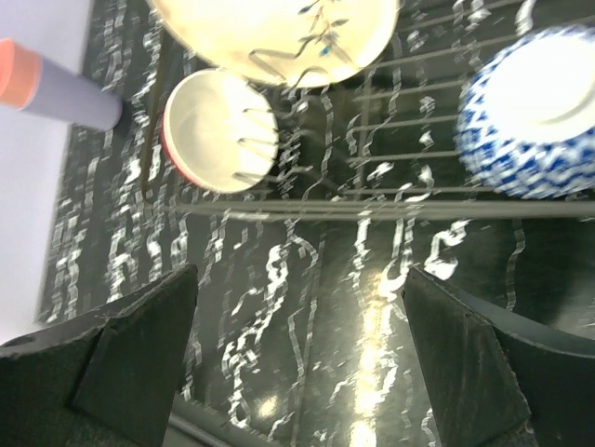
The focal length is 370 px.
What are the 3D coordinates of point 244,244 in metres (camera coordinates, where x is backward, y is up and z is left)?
(-0.428, -0.020, 0.067)

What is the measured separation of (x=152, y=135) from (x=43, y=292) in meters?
0.39

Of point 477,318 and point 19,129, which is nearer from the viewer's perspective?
point 477,318

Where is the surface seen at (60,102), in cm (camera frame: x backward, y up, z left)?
(-53.1, 18.4, 35.5)

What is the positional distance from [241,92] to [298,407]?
0.32 meters

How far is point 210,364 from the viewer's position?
17.07 inches

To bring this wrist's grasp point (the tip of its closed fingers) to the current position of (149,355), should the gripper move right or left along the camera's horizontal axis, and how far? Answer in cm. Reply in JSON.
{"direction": "left", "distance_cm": 4.2}

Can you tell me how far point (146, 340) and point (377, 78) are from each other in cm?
33.7

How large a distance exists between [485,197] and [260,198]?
0.23m

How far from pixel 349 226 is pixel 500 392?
28.5cm

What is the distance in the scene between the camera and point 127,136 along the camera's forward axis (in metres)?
0.59

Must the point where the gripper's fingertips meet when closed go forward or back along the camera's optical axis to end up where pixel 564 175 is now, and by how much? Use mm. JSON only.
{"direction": "forward", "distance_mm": 78}

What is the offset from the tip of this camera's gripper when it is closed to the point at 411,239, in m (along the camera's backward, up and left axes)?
(-0.175, 0.008, -0.100)

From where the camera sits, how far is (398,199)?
0.34 metres

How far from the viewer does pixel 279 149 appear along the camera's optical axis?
16.41 inches

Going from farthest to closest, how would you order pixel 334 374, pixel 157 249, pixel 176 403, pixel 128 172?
1. pixel 128 172
2. pixel 157 249
3. pixel 176 403
4. pixel 334 374

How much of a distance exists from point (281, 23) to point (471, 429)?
1.073 feet

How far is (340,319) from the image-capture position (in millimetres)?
351

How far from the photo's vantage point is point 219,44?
0.36 metres

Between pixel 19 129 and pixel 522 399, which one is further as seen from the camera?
pixel 19 129

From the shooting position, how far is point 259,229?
16.43 inches

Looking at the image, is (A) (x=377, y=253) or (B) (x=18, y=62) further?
(B) (x=18, y=62)

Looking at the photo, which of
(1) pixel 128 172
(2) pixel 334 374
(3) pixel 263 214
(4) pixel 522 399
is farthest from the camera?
(1) pixel 128 172

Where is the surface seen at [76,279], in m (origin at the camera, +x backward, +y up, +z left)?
(-0.620, -0.090, 0.386)

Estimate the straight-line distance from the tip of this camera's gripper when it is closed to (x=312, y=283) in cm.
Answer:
22.7

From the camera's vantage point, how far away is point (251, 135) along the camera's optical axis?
374mm

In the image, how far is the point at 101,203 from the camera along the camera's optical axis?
605 mm
